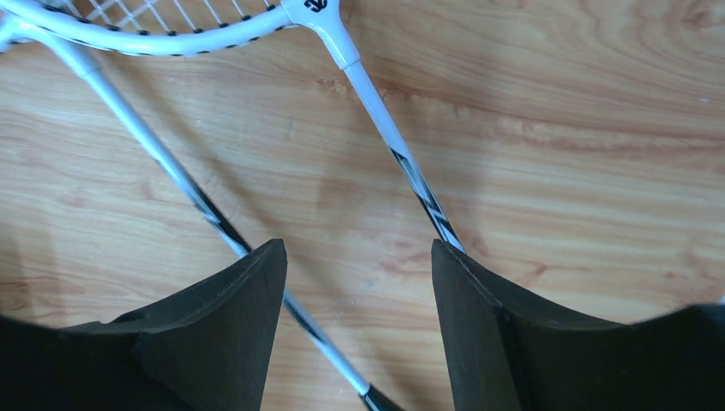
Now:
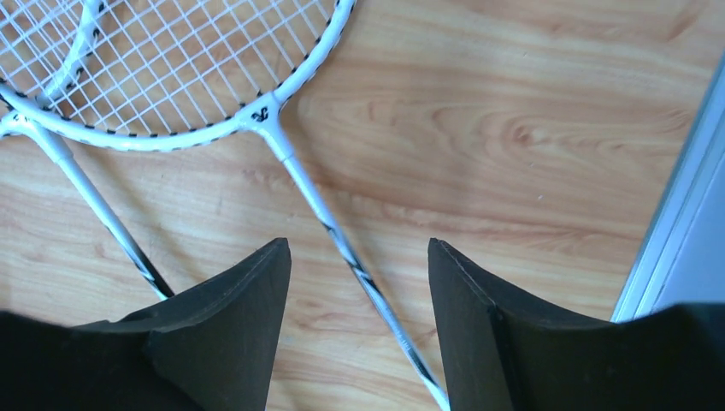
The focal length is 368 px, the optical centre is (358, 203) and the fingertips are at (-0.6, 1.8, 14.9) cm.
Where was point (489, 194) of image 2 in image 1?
[635, 99]
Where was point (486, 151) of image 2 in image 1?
[640, 39]
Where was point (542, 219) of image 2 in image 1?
[699, 130]
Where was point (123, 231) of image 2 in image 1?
[177, 166]
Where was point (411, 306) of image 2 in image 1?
[515, 242]
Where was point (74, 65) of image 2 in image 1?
out of view
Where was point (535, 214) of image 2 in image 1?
[692, 123]
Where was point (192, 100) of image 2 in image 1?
out of view
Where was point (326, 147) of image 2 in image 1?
[426, 44]
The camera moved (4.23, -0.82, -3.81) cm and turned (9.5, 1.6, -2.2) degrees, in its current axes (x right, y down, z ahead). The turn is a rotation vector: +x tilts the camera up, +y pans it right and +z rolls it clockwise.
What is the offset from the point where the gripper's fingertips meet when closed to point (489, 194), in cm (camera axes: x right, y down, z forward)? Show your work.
Same point in image 1: (635, 99)
Lens distortion: small
With the camera's turn undone = (635, 99) rotated by (-9.5, -1.6, 2.2) degrees = (614, 174)
Disparity in x = 614 - 489 = 125 px
Pixels from centre = 614 - 358 = 256 px
Depth = (focal length · move right - pixels from centre · move ahead) / disparity = (368 · 4.23 - 256 · (-3.81)) / 125 = (1556.64 - (-975.36)) / 125 = 2532 / 125 = 20.3 cm
Right of the camera = (x - centre x) · depth / focal length = (489 - 358) · 20.3 / 368 = 7.2 cm
Down from the camera = (y - centre y) · depth / focal length = (194 - 203) · 20.3 / 368 = -0.5 cm
Offset = (right, down, depth) - fingertips = (7.2, -0.5, 20.3) - (-0.6, 1.8, 14.9) = (7.8, -2.3, 5.4) cm
If I closed now, would that point be between the fingertips? no
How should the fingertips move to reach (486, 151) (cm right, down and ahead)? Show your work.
Same point in image 1: (640, 39)
Lens distortion: small
With the camera's turn undone = (640, 39) rotated by (-9.5, -1.6, 2.2) degrees = (614, 120)
Disparity in x = 614 - 486 = 128 px
Pixels from centre = 614 - 358 = 256 px
Depth = (focal length · move right - pixels from centre · move ahead) / disparity = (368 · 4.23 - 256 · (-3.81)) / 128 = (1556.64 - (-975.36)) / 128 = 2532 / 128 = 19.8 cm
Right of the camera = (x - centre x) · depth / focal length = (486 - 358) · 19.8 / 368 = 6.9 cm
Down from the camera = (y - centre y) · depth / focal length = (151 - 203) · 19.8 / 368 = -2.8 cm
Offset = (right, down, depth) - fingertips = (6.9, -2.8, 19.8) - (-0.6, 1.8, 14.9) = (7.5, -4.6, 4.9) cm
If I closed now, would that point be between the fingertips? no
